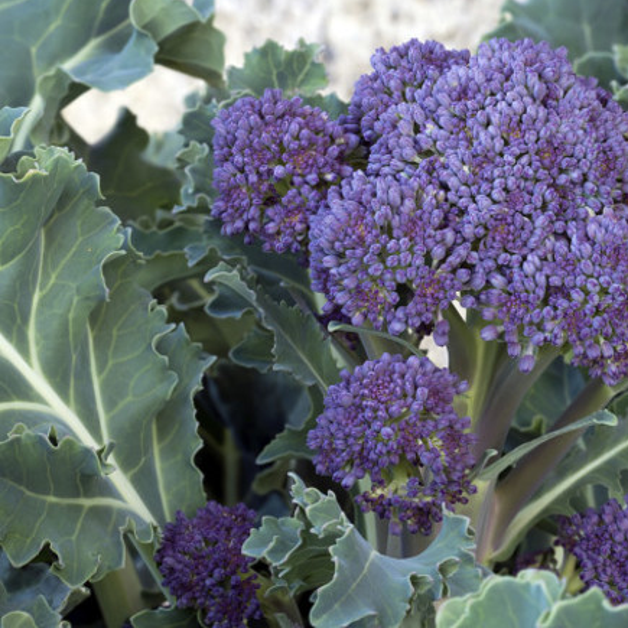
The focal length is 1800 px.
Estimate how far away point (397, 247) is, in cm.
40.2
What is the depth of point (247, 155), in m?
0.424
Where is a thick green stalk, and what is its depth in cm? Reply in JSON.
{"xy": [536, 469], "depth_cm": 45.4}
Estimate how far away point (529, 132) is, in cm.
41.5
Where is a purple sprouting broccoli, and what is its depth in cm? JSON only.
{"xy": [523, 215], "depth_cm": 41.1}
